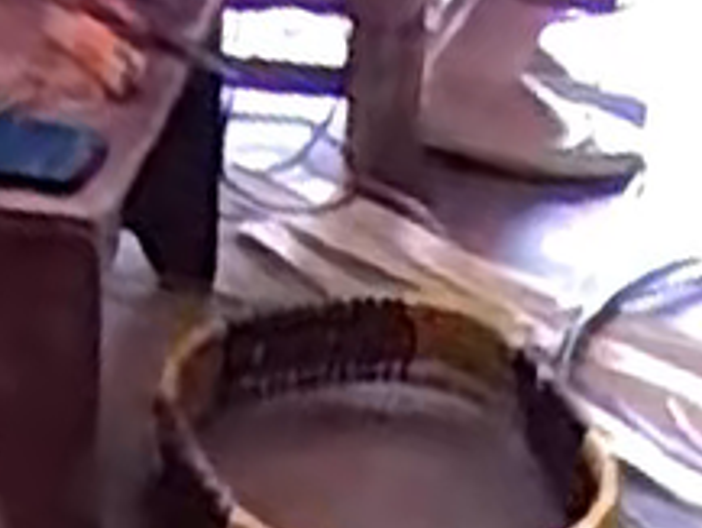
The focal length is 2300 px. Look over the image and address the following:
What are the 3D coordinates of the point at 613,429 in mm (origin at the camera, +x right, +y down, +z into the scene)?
(203, 128, 1776)

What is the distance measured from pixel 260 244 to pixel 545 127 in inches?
13.53

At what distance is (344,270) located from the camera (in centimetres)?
203.1

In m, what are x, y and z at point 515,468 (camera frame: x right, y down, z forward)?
(0.122, 0.151, 1.701)

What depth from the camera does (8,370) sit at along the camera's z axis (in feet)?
5.03

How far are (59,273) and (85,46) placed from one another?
0.28 metres

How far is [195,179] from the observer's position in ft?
6.60

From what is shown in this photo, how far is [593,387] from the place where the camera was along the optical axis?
6.037 feet

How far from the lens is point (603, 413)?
1.79 meters

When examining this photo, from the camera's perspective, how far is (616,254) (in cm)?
221.5

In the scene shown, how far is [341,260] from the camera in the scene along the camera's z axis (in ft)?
6.67

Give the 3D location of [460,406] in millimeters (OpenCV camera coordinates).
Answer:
(82, 107, 1723)

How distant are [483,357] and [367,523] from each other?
152 mm

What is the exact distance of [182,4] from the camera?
1.76 m

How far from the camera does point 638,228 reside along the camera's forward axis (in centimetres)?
218.8
